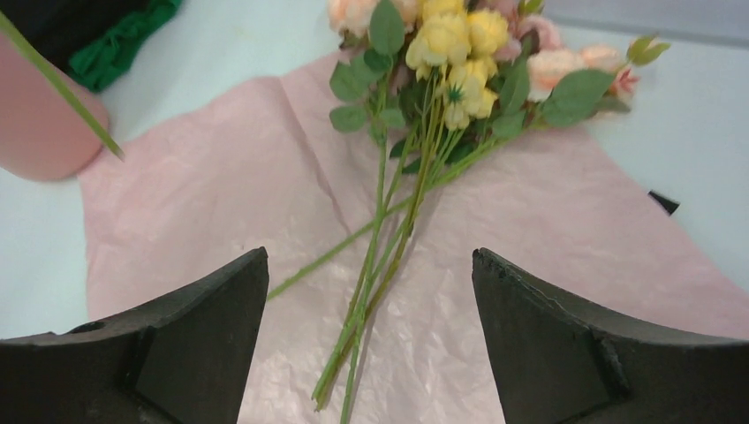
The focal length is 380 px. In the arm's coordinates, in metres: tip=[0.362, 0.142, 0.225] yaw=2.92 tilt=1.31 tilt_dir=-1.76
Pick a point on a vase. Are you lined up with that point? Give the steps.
Vase: pixel (50, 143)
Spot straight below the gripper: (392, 327)
Error right in the picture ≈ -0.354 m
Error up in the picture ≈ 0.183 m
Picture right, in the arm's axes = (cos(yaw), sin(yaw)) = (cos(2.92), sin(2.92)) = (-0.976, 0.220)
Picture up, in the arm's axes = (-sin(yaw), cos(yaw)) = (-0.220, -0.976)
Move = error right * picture right + error up * picture up = -0.354 * (-0.976, 0.220) + 0.183 * (-0.220, -0.976) = (0.305, -0.256) m
Target = tip + move = (0.362, 0.142) + (0.305, -0.256) = (0.667, -0.114) m
Distance to move = sqrt(0.305^2 + (-0.256)^2) = 0.398 m
Lined up (within 0.02 m)? 0.398 >= 0.02, so no
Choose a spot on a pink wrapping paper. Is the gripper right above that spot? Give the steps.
Pink wrapping paper: pixel (243, 177)
Spot straight below the gripper: (392, 327)
Error right in the picture ≈ -0.160 m
Error up in the picture ≈ 0.160 m
Picture right, in the arm's axes = (cos(yaw), sin(yaw)) = (cos(2.92), sin(2.92)) = (-0.976, 0.220)
Picture up, in the arm's axes = (-sin(yaw), cos(yaw)) = (-0.220, -0.976)
Move = error right * picture right + error up * picture up = -0.160 * (-0.976, 0.220) + 0.160 * (-0.220, -0.976) = (0.121, -0.191) m
Target = tip + move = (0.362, 0.142) + (0.121, -0.191) = (0.483, -0.049) m
Distance to move = sqrt(0.121^2 + (-0.191)^2) = 0.226 m
Lined up (within 0.02 m)? 0.226 >= 0.02, so no
